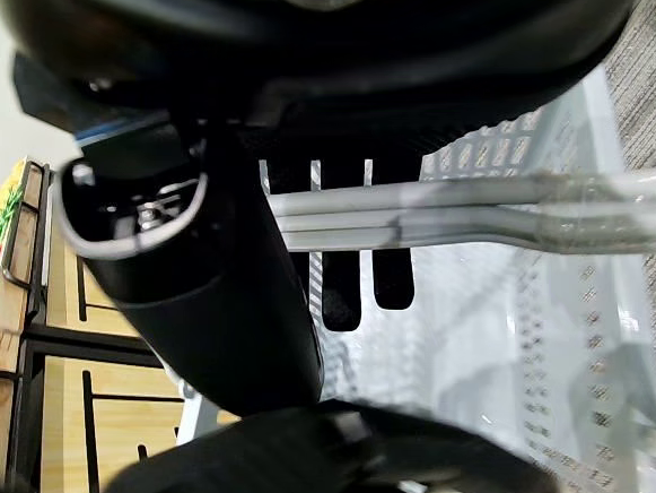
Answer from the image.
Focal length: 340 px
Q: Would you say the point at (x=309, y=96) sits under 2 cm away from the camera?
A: No
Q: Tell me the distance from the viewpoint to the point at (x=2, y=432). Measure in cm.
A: 51.9 cm
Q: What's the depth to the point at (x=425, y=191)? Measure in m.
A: 0.105 m
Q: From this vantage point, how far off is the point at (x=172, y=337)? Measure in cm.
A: 6.1 cm
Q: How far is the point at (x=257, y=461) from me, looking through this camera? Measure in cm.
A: 5.7 cm
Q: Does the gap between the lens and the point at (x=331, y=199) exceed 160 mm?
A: No
